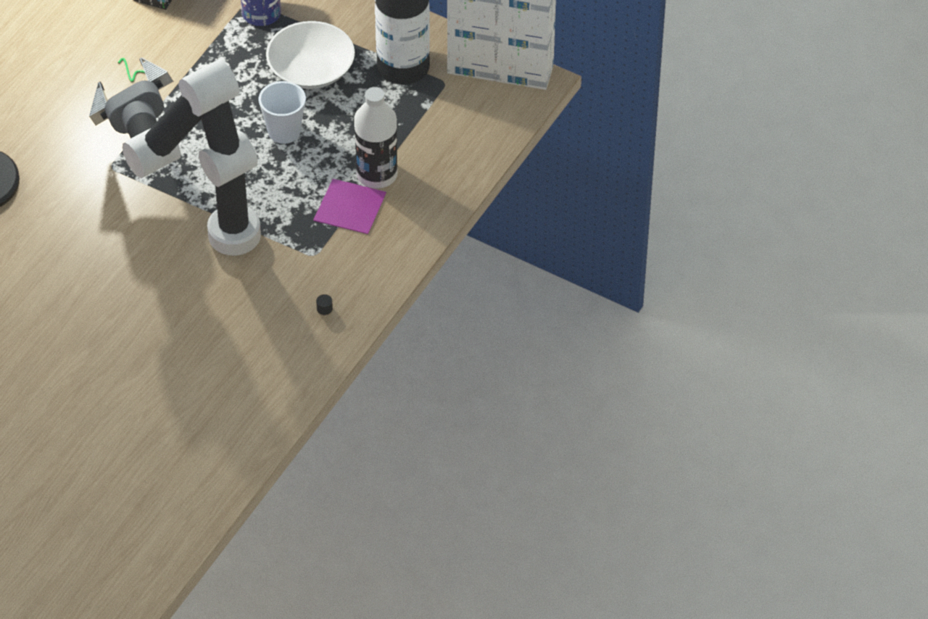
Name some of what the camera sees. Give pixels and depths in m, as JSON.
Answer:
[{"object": "bottle", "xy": [375, 141], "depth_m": 5.021}, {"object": "tile", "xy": [349, 206], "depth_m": 5.081}]

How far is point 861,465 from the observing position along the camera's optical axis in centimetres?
588.8

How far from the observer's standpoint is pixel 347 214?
16.637ft

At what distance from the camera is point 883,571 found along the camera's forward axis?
5740 mm

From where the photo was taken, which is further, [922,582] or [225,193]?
[922,582]

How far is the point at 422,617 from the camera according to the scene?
5677 mm

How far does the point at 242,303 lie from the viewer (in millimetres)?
4960

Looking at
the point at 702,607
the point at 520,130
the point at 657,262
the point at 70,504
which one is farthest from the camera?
the point at 657,262

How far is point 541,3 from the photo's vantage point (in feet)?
16.694

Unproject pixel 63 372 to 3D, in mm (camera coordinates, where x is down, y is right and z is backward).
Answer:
(96, -614, -4874)

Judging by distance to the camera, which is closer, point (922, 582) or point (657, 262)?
point (922, 582)

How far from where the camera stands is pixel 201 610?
5684mm

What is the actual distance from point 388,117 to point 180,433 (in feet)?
2.019

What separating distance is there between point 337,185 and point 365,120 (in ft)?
0.499

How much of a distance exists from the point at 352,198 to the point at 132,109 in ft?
1.257

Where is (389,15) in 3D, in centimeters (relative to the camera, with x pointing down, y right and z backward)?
(-47.4, -12.0, -513.0)

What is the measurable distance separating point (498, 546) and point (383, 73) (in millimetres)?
992

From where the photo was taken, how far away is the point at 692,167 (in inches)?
249.92
